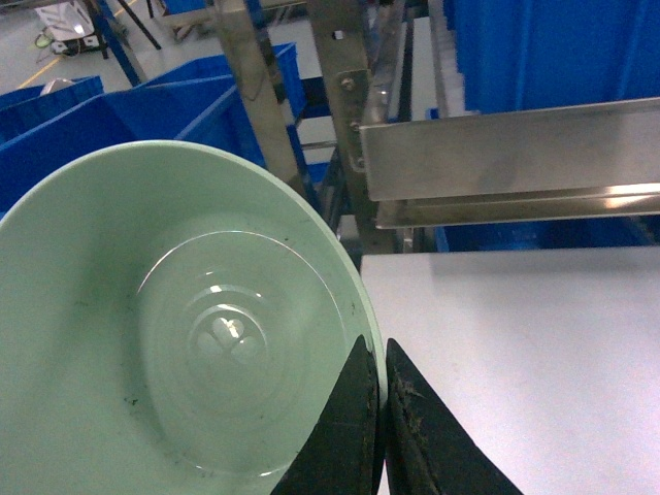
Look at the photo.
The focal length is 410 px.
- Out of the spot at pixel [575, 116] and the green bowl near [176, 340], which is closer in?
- the green bowl near [176, 340]
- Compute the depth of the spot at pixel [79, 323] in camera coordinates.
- 0.142 m
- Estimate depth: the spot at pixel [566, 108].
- 0.298 m
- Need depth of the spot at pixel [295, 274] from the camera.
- 0.130 m
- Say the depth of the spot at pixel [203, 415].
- 0.142 m
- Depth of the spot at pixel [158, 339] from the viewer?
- 0.147 m
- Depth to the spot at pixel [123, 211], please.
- 0.127 m
